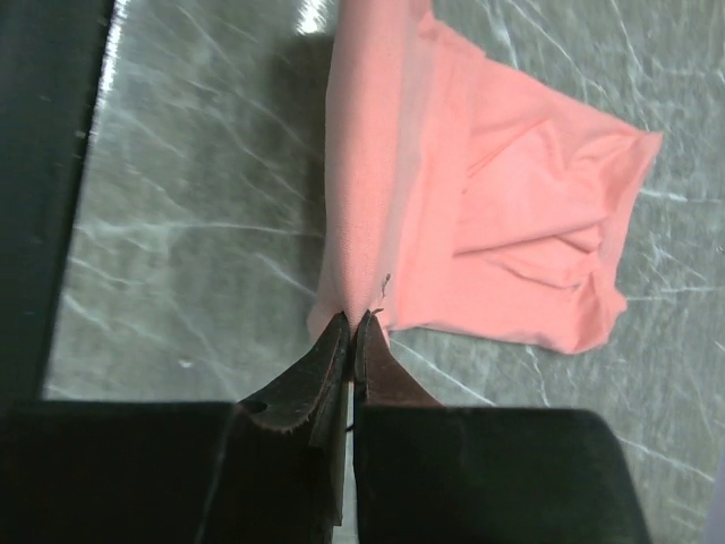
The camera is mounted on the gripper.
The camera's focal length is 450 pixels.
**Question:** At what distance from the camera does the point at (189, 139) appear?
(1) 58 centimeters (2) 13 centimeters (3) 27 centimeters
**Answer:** (3) 27 centimeters

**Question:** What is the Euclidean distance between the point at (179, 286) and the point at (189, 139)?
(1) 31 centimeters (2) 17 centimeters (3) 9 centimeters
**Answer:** (3) 9 centimeters

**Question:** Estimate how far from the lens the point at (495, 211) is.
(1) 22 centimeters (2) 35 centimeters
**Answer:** (2) 35 centimeters

